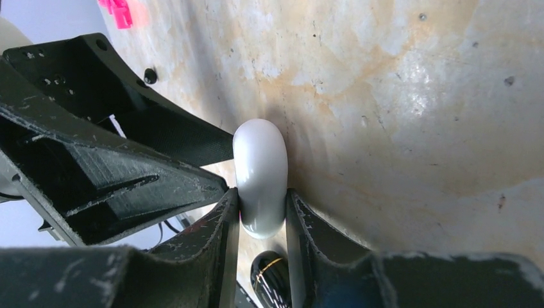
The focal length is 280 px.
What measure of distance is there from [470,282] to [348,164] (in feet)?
0.251

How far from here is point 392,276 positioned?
0.105ft

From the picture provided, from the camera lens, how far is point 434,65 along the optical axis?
0.068 meters

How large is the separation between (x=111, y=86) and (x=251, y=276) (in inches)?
6.34

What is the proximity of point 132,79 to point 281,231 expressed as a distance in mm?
137

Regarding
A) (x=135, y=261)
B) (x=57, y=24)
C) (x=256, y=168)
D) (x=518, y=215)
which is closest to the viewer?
(x=135, y=261)

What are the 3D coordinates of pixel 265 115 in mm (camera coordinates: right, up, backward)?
(-4, 21, -148)

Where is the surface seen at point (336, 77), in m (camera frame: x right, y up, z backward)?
(0.022, 0.027, -0.096)

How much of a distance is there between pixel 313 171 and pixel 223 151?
0.077 meters

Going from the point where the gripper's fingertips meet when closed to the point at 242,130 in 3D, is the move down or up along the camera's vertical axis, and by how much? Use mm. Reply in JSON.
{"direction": "up", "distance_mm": 32}

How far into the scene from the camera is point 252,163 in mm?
120

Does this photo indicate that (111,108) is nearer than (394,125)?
No

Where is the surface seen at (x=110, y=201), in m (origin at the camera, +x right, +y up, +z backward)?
(-0.089, -0.025, -0.151)

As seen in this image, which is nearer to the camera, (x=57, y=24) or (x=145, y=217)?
(x=145, y=217)

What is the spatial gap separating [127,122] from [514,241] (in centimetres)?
19.4

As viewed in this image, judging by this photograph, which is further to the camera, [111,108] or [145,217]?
[111,108]

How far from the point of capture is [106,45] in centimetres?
17.9

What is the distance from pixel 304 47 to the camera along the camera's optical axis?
104 mm

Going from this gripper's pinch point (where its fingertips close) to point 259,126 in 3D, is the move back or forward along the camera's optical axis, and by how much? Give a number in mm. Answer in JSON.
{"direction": "back", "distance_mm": 21}

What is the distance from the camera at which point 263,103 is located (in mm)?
144

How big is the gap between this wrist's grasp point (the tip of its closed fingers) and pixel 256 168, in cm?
3.2

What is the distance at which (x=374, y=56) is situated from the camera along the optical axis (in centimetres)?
8.1

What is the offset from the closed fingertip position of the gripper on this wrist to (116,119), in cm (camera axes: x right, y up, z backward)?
(-9.7, 4.4, -3.0)

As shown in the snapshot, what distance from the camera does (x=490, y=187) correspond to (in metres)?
0.067

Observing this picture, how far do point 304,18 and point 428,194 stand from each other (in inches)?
2.83

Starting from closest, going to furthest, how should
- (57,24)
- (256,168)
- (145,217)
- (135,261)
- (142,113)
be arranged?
(135,261)
(256,168)
(145,217)
(142,113)
(57,24)

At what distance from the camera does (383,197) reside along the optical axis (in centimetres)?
9.7
